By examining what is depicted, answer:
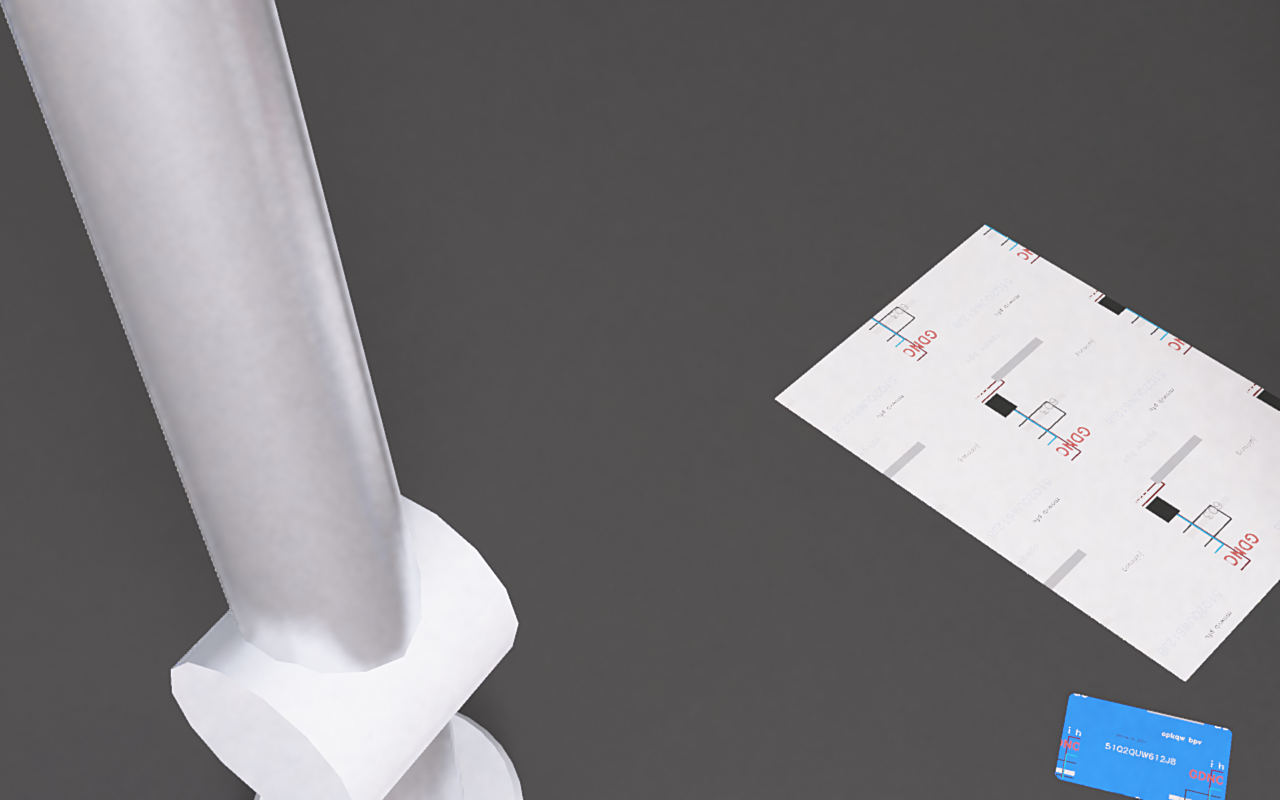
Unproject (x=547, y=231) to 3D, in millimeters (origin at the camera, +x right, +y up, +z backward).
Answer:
(-62, 112, -1294)

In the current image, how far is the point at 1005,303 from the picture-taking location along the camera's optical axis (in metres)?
1.241

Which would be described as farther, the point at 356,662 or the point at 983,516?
the point at 983,516

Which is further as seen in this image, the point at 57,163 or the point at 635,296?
the point at 57,163

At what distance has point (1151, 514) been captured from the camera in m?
1.128

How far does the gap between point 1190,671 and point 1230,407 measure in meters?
0.198

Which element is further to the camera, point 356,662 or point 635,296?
point 635,296

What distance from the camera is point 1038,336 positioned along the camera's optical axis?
1222 mm

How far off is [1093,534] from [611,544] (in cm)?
27.8

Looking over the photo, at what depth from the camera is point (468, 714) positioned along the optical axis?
105.0 centimetres

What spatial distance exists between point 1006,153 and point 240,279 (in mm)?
798

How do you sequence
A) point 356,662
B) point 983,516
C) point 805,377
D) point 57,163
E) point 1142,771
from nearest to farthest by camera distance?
point 356,662 < point 1142,771 < point 983,516 < point 805,377 < point 57,163

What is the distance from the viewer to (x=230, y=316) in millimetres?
658

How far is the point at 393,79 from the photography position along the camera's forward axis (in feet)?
4.596

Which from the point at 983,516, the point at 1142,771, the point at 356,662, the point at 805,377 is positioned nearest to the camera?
the point at 356,662

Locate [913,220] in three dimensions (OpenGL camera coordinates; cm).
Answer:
(18.2, 11.9, -129.3)

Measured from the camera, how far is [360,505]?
0.752m

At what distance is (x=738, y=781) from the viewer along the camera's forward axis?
1019 mm

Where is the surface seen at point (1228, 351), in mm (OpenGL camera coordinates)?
(366, 30, -1210)

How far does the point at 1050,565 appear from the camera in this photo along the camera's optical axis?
3.627 feet

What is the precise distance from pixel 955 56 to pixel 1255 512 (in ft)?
1.436

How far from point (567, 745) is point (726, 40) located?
1.967 feet

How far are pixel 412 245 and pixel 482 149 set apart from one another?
103mm
